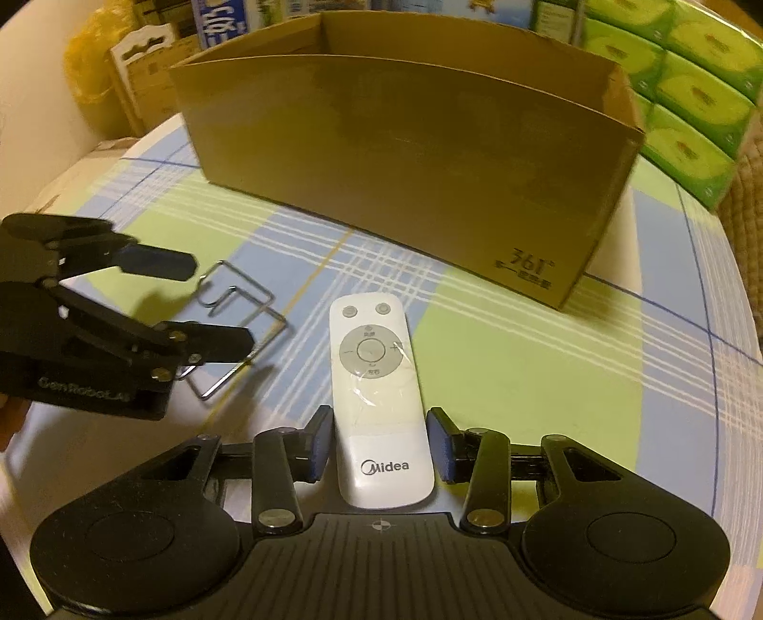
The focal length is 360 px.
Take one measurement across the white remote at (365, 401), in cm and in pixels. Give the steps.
Actual span ≈ 3.6 cm
Edges: (334, 405), (420, 395)
Apparent span = sqrt((420 - 334)^2 + (405 - 395)^2) = 87 px
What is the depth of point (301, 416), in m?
0.173
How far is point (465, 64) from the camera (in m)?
0.279
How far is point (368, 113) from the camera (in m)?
0.163
